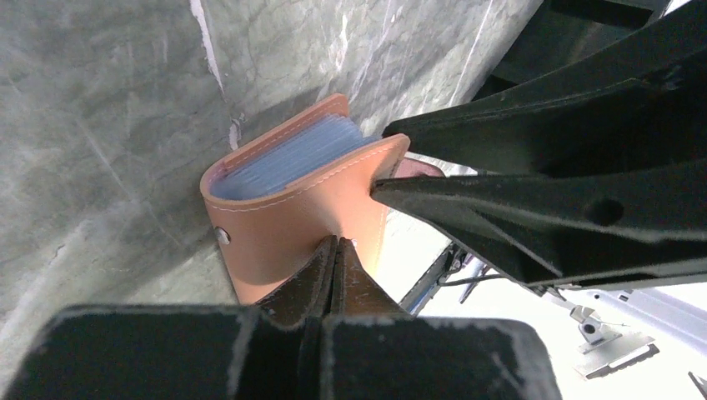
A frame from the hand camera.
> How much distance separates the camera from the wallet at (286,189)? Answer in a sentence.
That's 112 mm.
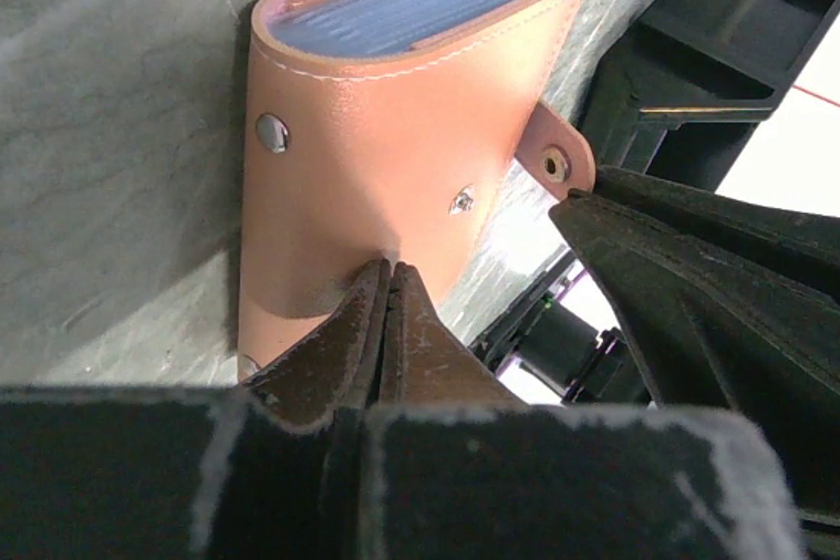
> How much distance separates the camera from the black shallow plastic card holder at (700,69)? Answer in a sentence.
That's 308 mm.
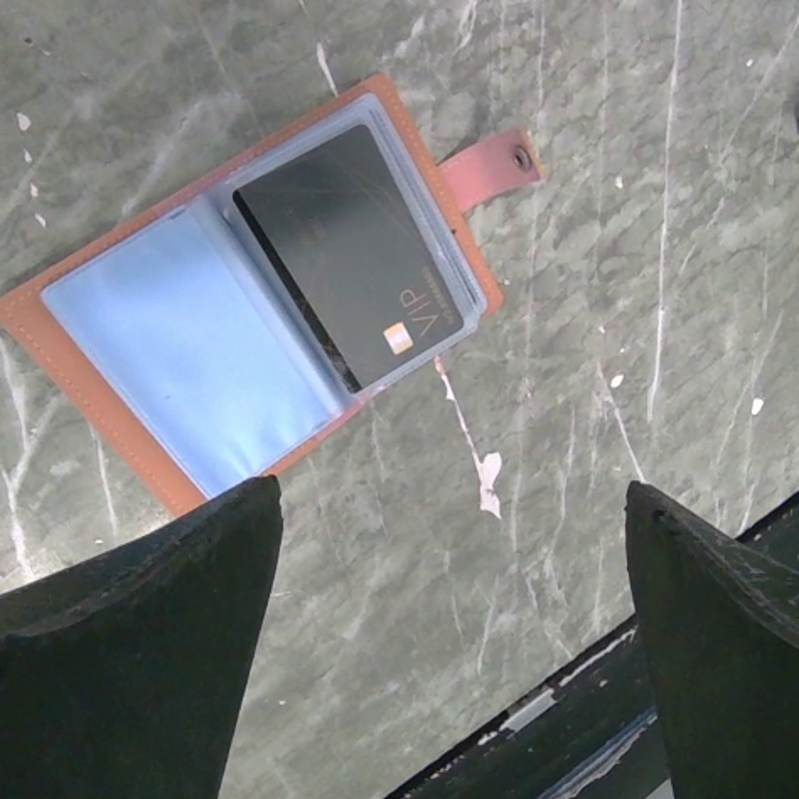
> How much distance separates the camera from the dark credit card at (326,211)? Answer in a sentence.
That's 259 mm.
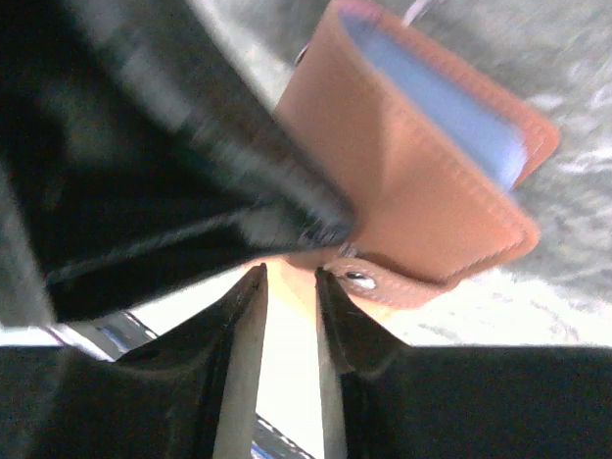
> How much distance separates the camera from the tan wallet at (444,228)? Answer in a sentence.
That's 114 mm.
